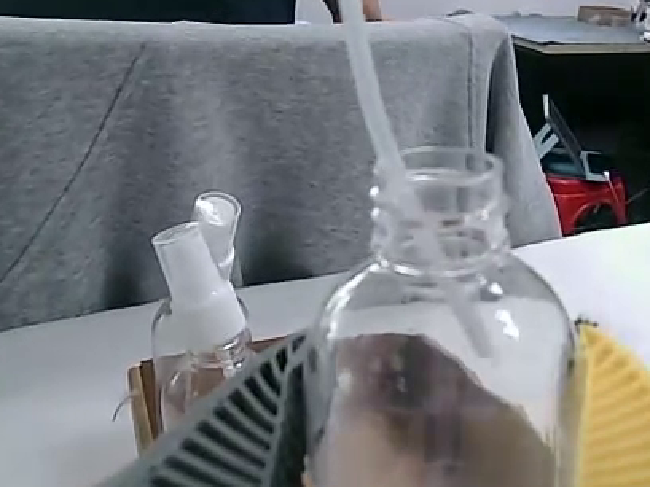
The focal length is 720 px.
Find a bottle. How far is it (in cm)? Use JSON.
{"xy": [440, 440], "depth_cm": 9.9}
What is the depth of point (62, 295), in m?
0.46
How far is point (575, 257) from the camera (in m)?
0.60
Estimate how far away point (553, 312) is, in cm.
10.9
